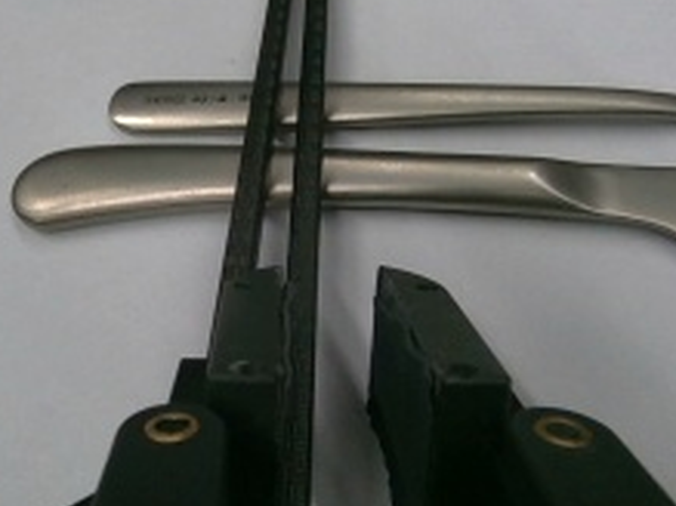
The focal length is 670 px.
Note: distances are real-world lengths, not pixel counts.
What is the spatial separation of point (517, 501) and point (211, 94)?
10.9cm

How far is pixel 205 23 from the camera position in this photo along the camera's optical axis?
159 mm

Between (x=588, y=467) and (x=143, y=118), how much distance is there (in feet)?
0.373

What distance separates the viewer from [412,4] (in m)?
0.159

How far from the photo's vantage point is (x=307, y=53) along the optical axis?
5.85 inches

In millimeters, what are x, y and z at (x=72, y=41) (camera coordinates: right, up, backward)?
(-65, 52, -158)

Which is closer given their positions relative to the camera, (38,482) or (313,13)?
(38,482)

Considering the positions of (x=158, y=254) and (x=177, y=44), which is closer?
(x=158, y=254)

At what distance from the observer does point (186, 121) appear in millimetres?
143

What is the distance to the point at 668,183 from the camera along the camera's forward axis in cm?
13.3

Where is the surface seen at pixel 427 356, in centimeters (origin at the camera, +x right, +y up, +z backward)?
(1.0, -1.2, -7.8)

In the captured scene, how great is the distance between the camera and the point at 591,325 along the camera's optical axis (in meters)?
0.124

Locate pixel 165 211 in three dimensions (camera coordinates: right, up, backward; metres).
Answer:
(-0.036, 0.009, -0.135)

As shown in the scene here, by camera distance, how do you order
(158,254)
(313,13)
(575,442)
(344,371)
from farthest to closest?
1. (313,13)
2. (158,254)
3. (344,371)
4. (575,442)

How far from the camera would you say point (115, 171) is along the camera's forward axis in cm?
13.6

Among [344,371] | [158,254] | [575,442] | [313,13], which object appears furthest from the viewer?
[313,13]

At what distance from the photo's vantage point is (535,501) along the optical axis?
64 mm

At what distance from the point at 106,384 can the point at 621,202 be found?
0.102m

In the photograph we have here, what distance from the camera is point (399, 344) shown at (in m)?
0.085

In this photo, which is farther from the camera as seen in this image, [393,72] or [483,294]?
[393,72]

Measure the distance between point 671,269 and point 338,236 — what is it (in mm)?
61

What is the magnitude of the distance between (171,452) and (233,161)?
0.086m
